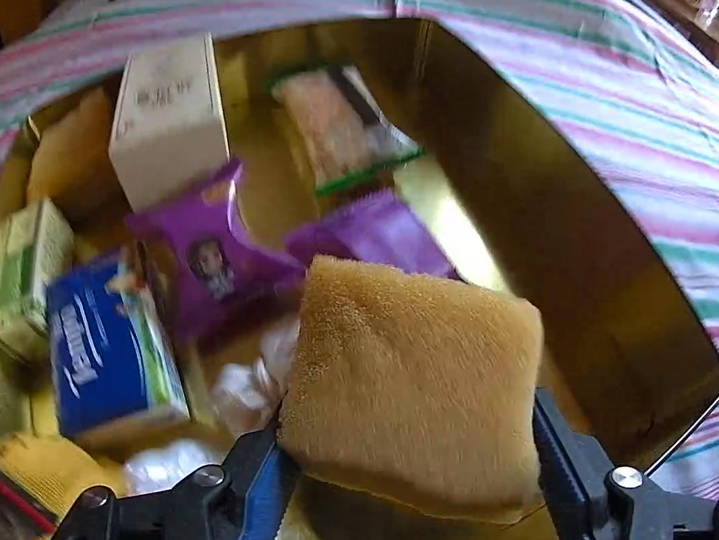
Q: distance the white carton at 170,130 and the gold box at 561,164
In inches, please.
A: Somewhere around 7.0 in.
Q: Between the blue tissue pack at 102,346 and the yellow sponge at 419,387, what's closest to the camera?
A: The yellow sponge is nearer.
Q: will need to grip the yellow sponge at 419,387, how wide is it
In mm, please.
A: I'd say 58 mm.
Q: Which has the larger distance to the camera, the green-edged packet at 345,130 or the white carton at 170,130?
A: The farther one is the green-edged packet.
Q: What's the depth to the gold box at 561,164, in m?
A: Its depth is about 0.186 m.
